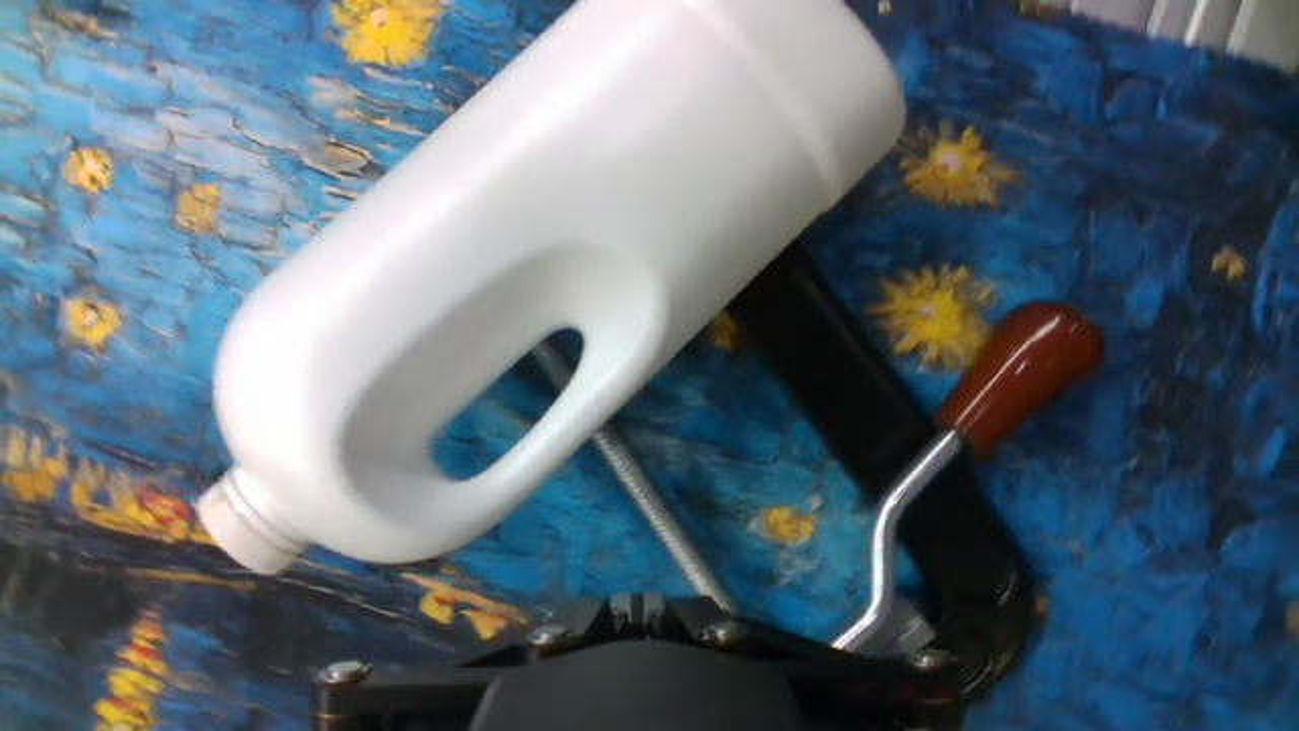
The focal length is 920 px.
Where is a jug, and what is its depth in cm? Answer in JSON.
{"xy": [687, 120], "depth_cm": 31.8}
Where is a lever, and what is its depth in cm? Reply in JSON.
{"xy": [1044, 348], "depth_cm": 39.0}
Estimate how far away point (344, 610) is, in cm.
43.0
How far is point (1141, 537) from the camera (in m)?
0.432
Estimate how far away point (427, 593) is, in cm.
42.9
